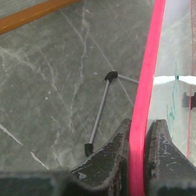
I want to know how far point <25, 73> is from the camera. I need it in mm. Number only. 409
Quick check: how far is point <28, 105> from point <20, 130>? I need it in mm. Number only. 36
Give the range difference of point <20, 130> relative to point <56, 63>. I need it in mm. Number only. -68
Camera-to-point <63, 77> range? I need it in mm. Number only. 426
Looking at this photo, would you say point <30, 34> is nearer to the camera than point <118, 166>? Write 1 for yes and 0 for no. 0
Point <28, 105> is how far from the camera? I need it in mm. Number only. 387
